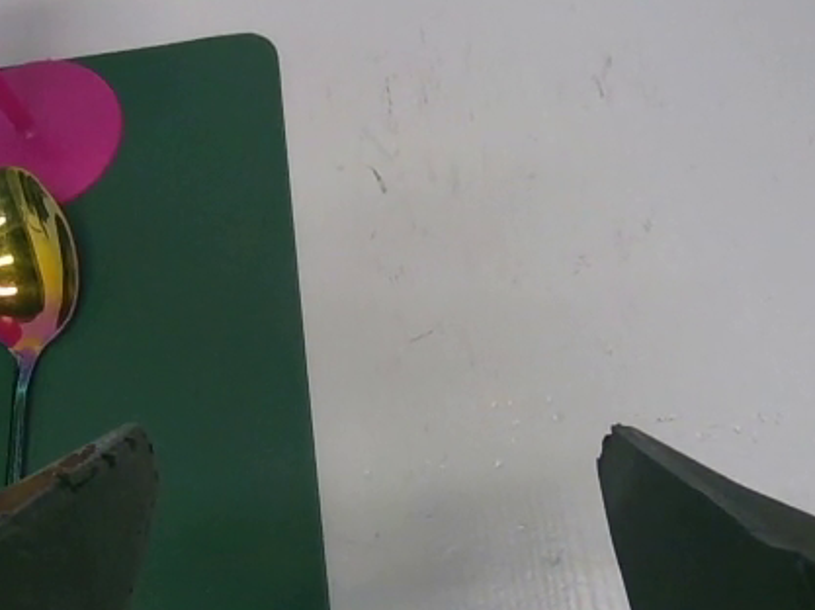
Determine if the end effector, advanced 6 cm along its pointing direction, would still be short of the spoon located at [20, 243].
yep
how much left or right till im lined up with the spoon located at [20, 243]
(Unit: centimetres)
12.8 left
